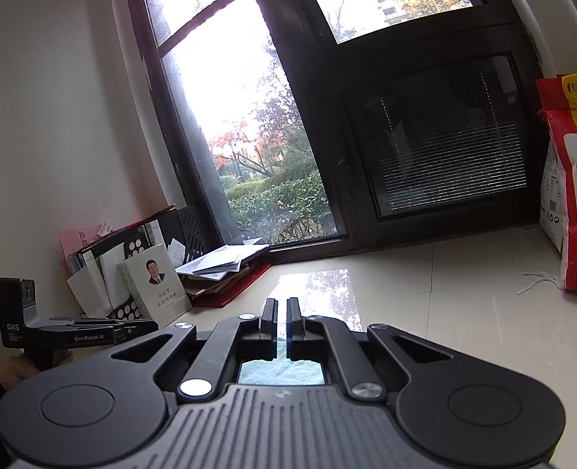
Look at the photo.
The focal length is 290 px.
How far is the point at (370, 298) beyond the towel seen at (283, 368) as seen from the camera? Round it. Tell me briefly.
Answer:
The point at (370, 298) is 0.18 m farther back.
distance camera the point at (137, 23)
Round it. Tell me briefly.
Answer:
I'd say 0.99 m.
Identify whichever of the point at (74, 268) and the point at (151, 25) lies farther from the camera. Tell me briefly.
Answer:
The point at (151, 25), it's more distant.
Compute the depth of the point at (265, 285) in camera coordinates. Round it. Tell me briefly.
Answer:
Roughly 0.94 m.
